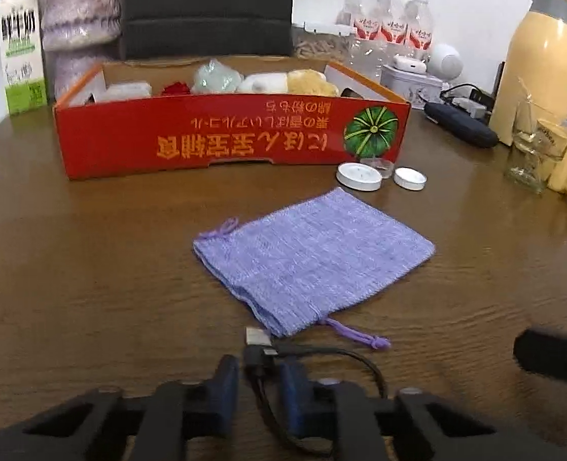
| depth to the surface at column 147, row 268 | 220 mm |
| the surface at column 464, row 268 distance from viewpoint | 254 mm |
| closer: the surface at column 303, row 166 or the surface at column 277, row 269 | the surface at column 277, row 269 |
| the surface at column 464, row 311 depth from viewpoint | 216 mm |
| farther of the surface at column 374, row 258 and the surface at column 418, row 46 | the surface at column 418, row 46 |
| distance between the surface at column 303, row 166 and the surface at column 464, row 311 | 203 mm |
